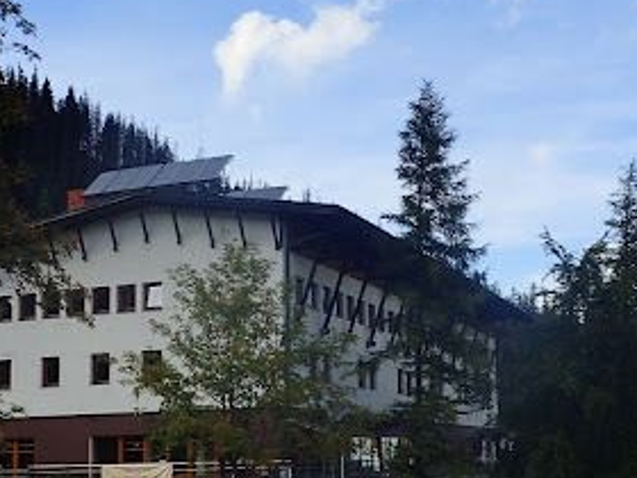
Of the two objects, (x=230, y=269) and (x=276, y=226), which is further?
(x=276, y=226)

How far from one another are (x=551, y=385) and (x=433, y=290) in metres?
5.99

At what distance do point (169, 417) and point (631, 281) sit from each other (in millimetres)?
18055

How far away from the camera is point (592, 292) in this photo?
120 feet

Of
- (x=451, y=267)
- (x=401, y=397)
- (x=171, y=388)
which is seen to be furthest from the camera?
(x=401, y=397)

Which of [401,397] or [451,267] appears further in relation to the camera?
[401,397]

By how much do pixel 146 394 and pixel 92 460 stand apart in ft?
14.7

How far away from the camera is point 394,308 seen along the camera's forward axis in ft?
165

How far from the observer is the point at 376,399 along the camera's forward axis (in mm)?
46330

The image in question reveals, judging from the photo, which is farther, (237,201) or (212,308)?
(237,201)

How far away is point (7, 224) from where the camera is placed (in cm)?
1551

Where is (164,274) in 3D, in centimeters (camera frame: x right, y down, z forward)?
(-625, 149, 4270)

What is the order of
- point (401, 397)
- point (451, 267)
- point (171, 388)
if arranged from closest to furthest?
point (171, 388) → point (451, 267) → point (401, 397)

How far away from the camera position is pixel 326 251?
139ft

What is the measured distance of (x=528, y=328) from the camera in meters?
38.2

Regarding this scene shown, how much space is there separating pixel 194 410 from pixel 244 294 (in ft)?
11.2

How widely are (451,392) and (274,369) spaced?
69.5 ft

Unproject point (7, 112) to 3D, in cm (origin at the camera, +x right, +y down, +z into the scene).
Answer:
(-470, -189, 1623)

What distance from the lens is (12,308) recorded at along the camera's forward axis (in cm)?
4626

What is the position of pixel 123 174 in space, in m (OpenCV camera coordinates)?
(-9.48, -3.09, 51.69)

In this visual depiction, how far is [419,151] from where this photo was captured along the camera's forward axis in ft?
134

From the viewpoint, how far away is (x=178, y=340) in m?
28.1

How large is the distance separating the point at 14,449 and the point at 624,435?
2605 centimetres
